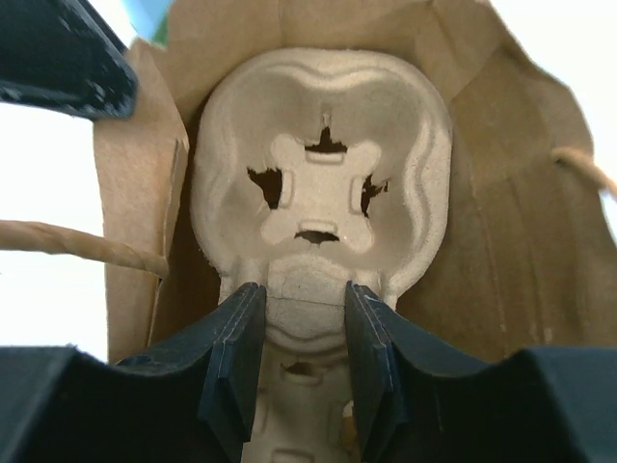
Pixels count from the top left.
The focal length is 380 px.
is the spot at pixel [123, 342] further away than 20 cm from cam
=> No
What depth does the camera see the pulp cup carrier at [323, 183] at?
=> 16.6 cm
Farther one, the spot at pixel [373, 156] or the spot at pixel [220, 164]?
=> The spot at pixel [373, 156]
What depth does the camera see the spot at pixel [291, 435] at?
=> 13.9 cm
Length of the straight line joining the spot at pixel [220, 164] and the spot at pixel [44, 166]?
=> 29.7 cm
